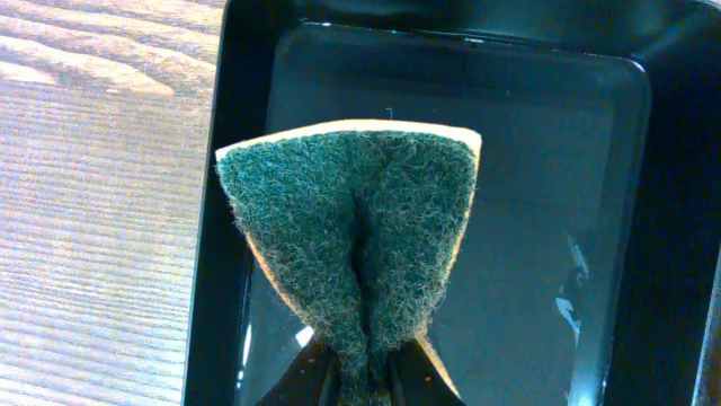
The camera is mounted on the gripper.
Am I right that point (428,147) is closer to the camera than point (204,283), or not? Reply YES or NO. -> YES
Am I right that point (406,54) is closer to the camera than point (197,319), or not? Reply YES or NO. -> NO
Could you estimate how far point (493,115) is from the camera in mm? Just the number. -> 167
